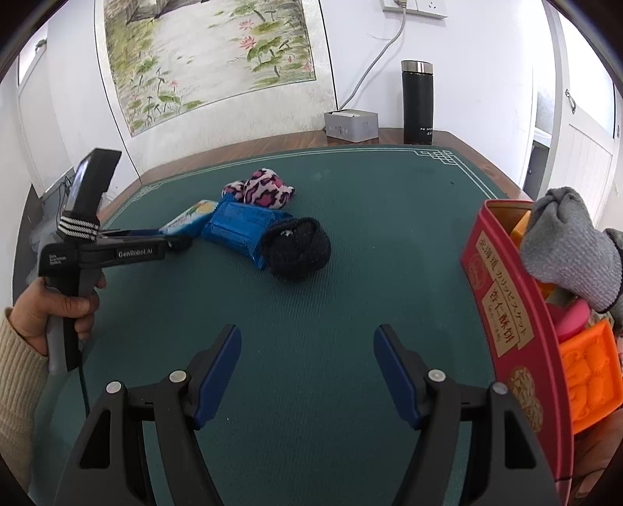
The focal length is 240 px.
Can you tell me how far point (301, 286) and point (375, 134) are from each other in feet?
1.47

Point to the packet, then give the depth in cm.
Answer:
(190,218), 26.2 cm

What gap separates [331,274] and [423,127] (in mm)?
435

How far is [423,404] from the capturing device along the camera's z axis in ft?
0.20

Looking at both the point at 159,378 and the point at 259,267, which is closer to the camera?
the point at 159,378

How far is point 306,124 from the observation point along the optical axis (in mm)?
574

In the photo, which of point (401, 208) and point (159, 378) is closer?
point (159, 378)

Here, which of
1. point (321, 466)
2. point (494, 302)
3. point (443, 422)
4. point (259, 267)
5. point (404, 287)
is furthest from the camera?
point (259, 267)

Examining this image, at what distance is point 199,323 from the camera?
0.18 metres

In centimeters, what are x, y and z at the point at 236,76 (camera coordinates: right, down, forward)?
(-18.9, -51.4, 47.7)

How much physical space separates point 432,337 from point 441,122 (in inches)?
25.61

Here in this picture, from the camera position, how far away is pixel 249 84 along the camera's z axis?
0.49m

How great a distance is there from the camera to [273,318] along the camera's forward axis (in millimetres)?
175

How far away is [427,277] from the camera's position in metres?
0.18

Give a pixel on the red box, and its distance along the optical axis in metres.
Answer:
[502,311], 0.118 metres

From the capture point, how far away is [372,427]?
110 mm

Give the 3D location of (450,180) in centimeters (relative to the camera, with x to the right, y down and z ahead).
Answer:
(21.6, -12.8, 29.5)

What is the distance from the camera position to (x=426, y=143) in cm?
43.1

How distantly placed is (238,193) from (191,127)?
54.2 centimetres
